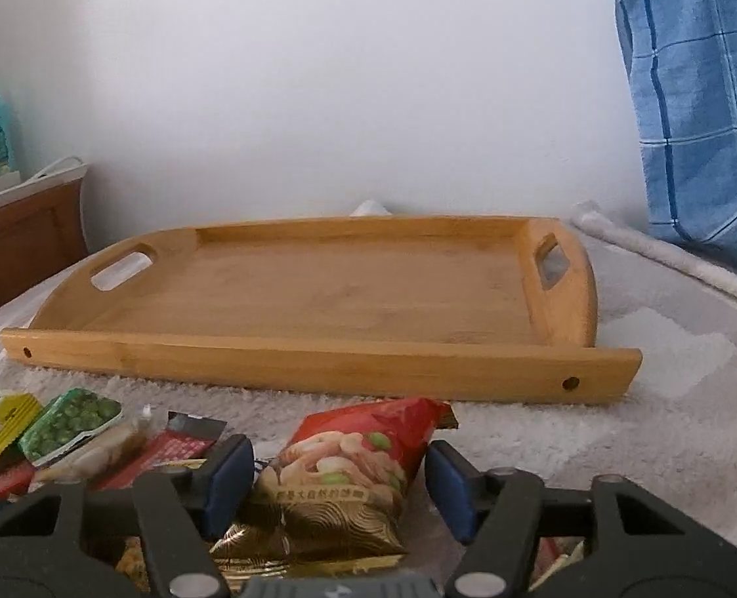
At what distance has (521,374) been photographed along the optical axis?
198 mm

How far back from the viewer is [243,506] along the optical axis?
4.32 inches

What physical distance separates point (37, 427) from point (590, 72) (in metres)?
0.632

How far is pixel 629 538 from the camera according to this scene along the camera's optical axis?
0.062m

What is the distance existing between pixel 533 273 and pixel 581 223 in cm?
22.2

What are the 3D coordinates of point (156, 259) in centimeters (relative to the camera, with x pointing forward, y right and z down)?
(40.8, -18.8, -3.7)

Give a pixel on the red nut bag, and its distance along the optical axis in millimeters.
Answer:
[346,475], 115 millimeters

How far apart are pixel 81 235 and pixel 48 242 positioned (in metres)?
0.080

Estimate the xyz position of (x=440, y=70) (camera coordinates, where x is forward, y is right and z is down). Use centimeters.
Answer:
(55.6, 9.2, -28.3)

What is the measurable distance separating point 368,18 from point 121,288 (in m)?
0.441

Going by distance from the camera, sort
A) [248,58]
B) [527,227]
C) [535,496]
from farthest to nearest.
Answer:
[248,58] → [527,227] → [535,496]

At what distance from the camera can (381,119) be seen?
0.598 m

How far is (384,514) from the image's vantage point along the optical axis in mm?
110

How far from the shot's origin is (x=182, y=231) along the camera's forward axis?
45.9cm

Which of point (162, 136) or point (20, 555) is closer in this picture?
point (20, 555)

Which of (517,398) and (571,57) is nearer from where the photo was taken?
(517,398)

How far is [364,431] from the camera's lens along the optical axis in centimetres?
13.1

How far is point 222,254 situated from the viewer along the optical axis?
0.430m
